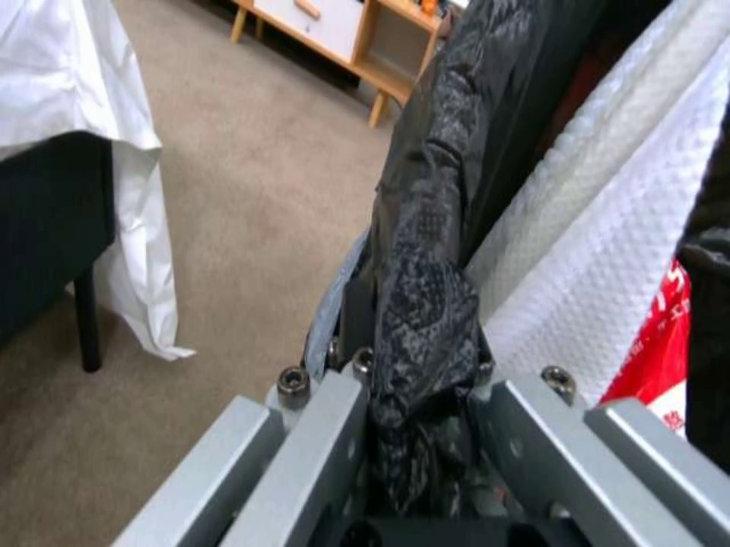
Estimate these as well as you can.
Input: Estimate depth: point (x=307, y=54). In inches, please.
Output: 76.9
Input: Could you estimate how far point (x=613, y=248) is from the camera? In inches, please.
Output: 5.0
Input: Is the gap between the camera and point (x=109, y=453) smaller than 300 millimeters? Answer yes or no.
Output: No.
